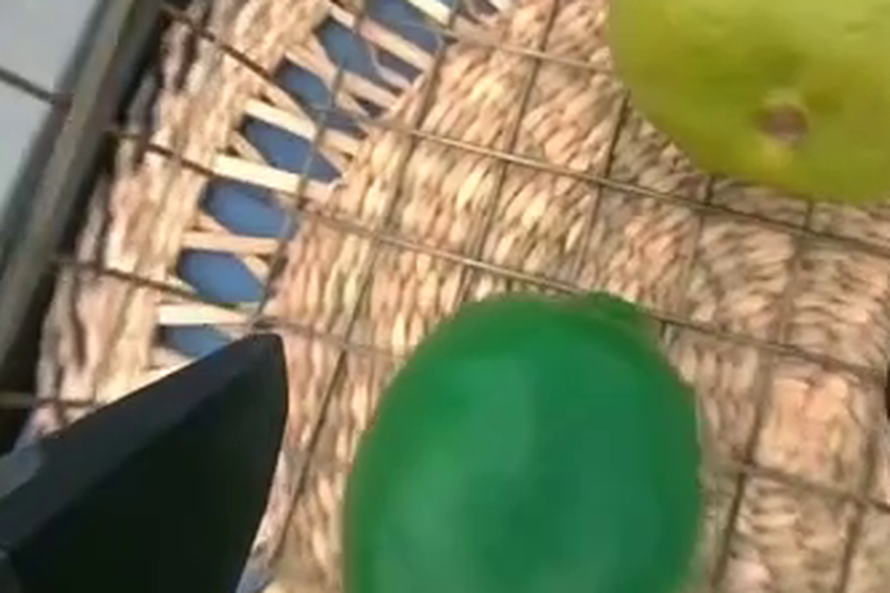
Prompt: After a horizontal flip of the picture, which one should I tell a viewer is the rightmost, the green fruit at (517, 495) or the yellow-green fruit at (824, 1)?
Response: The green fruit.

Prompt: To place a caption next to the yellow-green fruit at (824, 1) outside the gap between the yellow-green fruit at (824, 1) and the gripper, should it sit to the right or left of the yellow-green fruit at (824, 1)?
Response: Right.

